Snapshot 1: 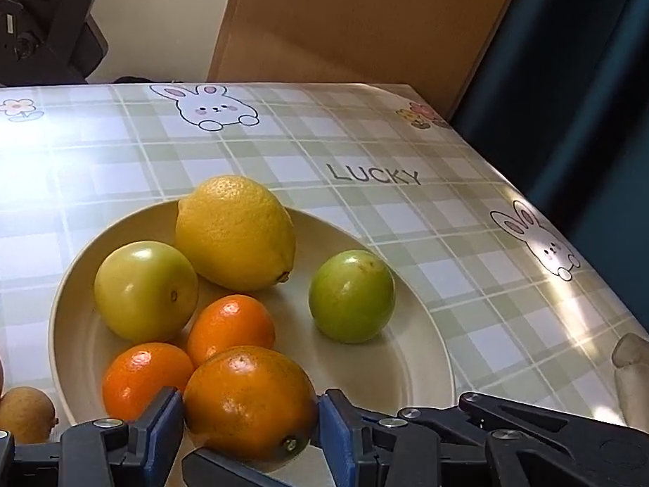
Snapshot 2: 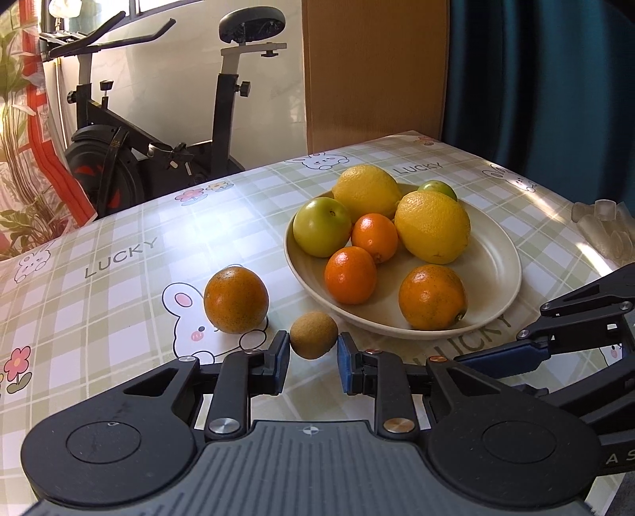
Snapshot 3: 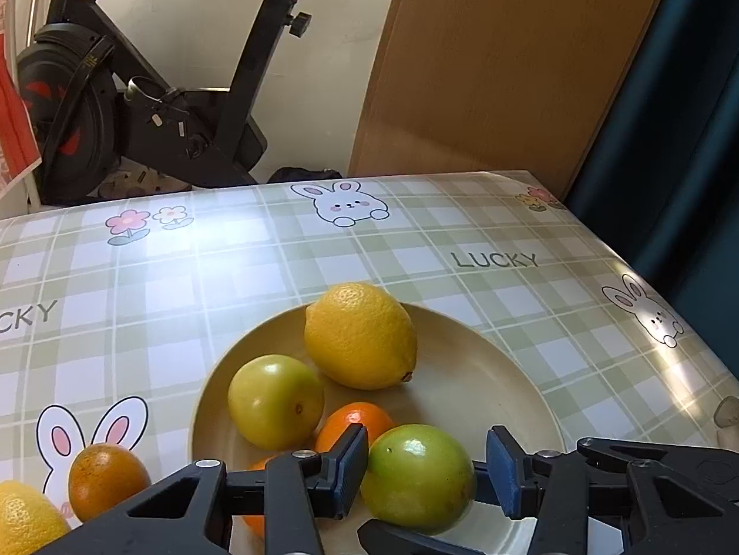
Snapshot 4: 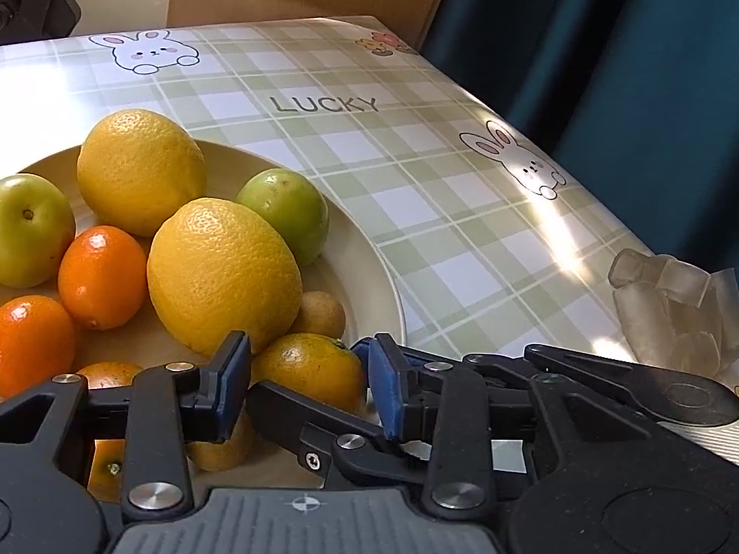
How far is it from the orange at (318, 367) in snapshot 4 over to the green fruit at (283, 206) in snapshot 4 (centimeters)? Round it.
8 centimetres
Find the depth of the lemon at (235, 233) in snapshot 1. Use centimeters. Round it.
25 centimetres
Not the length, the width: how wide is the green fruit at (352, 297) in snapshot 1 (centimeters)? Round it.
4 centimetres
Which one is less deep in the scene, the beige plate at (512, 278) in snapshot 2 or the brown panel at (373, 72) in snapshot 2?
the beige plate
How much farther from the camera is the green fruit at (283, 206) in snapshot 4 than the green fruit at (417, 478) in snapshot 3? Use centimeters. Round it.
8 centimetres
